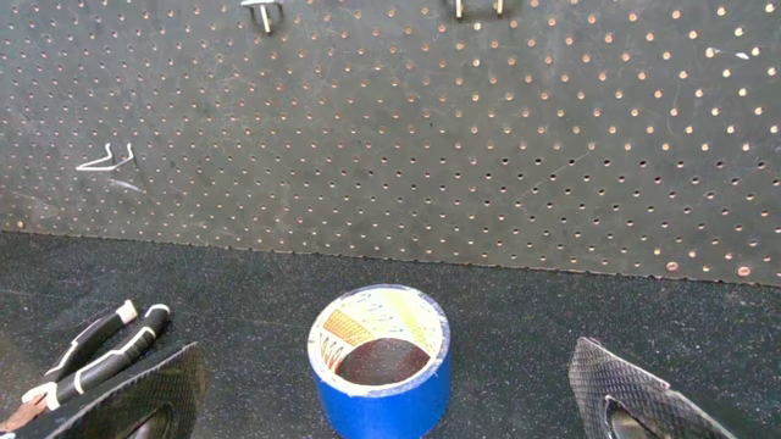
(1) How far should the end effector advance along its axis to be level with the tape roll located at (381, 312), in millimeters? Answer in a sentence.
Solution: The fingertips would come level with the tape roll located at (381, 312) after a forward move of 149mm.
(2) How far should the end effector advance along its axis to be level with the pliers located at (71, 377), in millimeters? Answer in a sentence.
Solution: The fingertips would come level with the pliers located at (71, 377) after a forward move of 127mm.
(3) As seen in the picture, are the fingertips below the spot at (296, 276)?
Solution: Yes.
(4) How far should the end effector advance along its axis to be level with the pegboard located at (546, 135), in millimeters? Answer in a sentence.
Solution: The fingertips would come level with the pegboard located at (546, 135) after a forward move of 237mm.
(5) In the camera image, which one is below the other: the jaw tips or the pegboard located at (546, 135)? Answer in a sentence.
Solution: In the camera image, the jaw tips are below the pegboard located at (546, 135).
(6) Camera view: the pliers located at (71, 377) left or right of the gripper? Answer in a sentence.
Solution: To center on the pliers located at (71, 377), the arm must translate left.
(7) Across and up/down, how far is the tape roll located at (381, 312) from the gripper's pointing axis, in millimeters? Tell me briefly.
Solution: The gripper should go 8mm left and 119mm down.
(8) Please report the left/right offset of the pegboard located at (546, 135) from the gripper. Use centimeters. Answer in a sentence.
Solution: The off-center distance of the pegboard located at (546, 135) from the gripper centerline is 11.9cm right.
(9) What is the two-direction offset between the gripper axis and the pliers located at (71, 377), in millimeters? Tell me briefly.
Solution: It's 238mm left and 167mm down in the gripper's frame.
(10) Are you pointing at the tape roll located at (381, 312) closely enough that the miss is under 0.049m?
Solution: No
